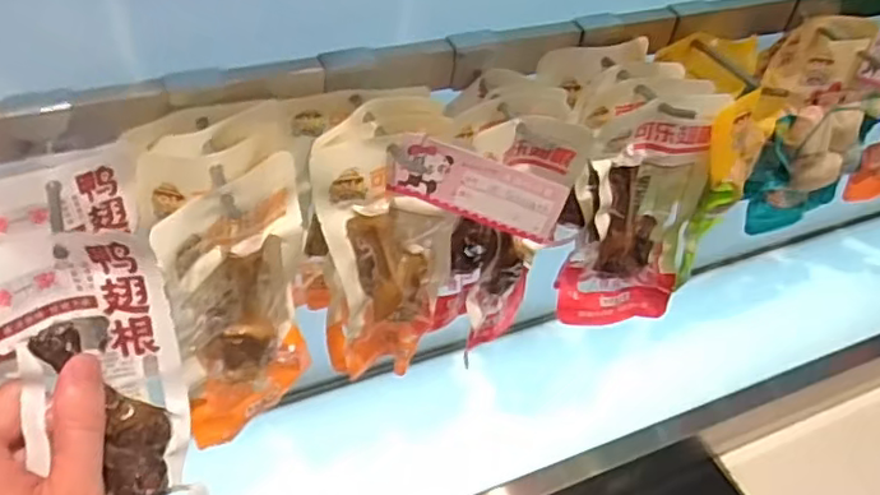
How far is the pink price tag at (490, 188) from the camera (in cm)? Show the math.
Edge pixels: (388, 153), (560, 215)
Actual size ≈ 10.6 cm
Apparent size = √((560 − 388)² + (215 − 153)²) = 183 px
Focal length ≈ 730 px
Depth = focal length × actual size ÷ apparent size = 730 × 10.6 ÷ 183 = 42.3 cm
